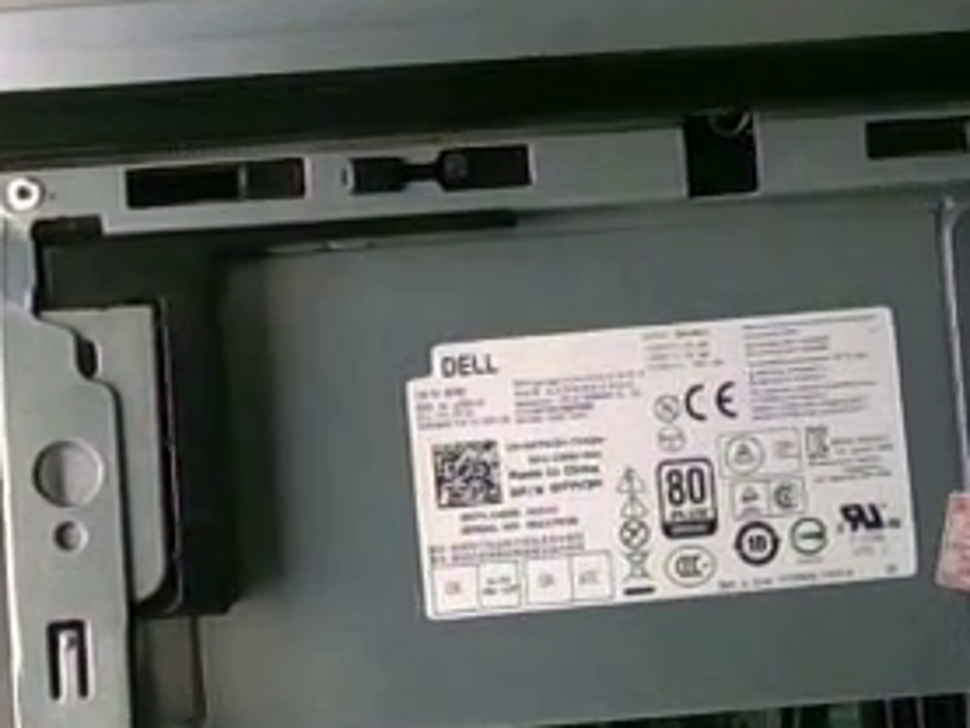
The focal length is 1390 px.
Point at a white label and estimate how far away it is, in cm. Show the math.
Position in the image: (719, 456)
Opposite edges: (415, 485), (906, 440)
Size in the image = sqrt((906 - 415)^2 + (485 - 440)^2) = 493 px
Real size ≈ 7.8 cm
Depth = focal length * real size / size in the image = 1390 * 7.8 / 493 = 22.0 cm
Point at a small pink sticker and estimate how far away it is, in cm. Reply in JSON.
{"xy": [968, 526], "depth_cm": 21.6}
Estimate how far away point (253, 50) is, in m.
0.38
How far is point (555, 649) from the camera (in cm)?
21.5
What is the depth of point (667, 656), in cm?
21.5
